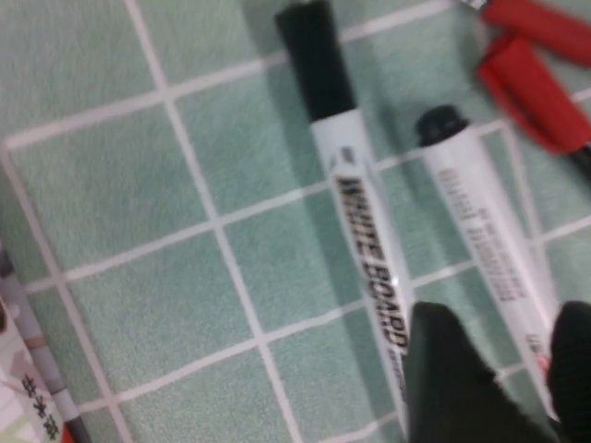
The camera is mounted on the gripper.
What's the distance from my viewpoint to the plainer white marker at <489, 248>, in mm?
It's about 166 millimetres away.
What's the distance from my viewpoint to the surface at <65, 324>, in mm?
It's about 165 millimetres away.
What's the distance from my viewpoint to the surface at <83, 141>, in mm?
It's about 161 millimetres away.
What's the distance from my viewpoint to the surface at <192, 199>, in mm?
It's about 166 millimetres away.
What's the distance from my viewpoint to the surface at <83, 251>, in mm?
It's about 163 millimetres away.
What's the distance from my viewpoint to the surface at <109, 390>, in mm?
It's about 169 millimetres away.
